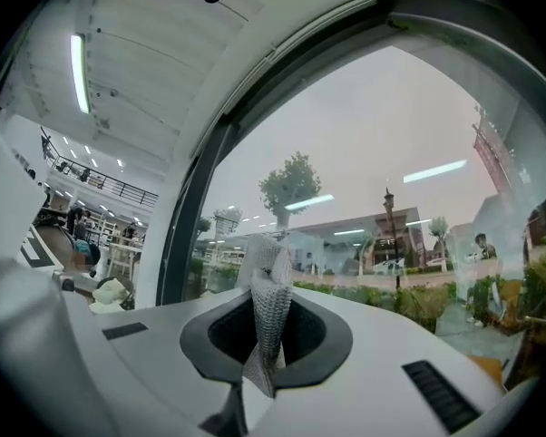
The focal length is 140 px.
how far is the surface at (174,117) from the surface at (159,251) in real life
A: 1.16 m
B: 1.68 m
B
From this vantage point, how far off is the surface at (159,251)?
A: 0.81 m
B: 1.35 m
B
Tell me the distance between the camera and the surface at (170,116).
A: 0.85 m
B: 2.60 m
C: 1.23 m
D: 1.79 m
C
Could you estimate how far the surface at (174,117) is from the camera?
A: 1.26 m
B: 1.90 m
A
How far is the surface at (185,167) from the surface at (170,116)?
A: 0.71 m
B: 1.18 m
A
